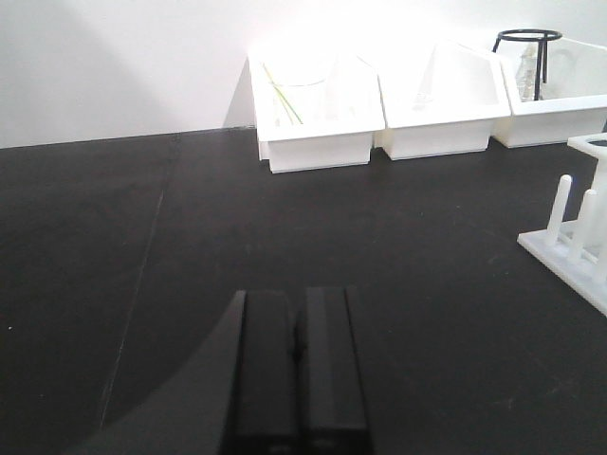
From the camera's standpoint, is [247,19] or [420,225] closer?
[420,225]

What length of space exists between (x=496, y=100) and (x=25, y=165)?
0.661 m

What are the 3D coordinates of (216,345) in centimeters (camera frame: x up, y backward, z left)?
(-2.7, -9.0, 1.5)

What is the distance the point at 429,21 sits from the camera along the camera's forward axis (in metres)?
0.751

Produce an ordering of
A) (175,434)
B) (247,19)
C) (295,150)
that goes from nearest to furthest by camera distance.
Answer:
(175,434) → (295,150) → (247,19)

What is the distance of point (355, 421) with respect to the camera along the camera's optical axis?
0.232 ft

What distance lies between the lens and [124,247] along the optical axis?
1.540ft

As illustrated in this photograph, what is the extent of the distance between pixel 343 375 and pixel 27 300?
404mm

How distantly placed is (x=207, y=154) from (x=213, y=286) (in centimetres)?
31.6

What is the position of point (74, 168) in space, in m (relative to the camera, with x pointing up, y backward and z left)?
(0.055, -0.665, 0.309)

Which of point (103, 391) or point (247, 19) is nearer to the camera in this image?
point (103, 391)

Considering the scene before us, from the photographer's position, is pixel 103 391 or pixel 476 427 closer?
pixel 476 427

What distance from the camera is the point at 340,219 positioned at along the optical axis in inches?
19.43

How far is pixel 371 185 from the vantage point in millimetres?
560

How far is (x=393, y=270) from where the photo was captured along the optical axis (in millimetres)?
410

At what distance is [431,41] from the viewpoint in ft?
2.488

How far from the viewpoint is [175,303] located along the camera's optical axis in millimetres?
389

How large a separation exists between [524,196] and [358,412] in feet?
1.656

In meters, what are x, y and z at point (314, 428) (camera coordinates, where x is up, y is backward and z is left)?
(-0.033, -0.070, -0.003)

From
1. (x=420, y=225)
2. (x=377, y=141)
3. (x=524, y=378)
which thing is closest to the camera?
(x=524, y=378)

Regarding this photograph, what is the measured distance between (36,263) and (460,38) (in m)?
0.693

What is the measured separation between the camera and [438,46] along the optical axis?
2.446 ft

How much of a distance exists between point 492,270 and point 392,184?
18.5cm
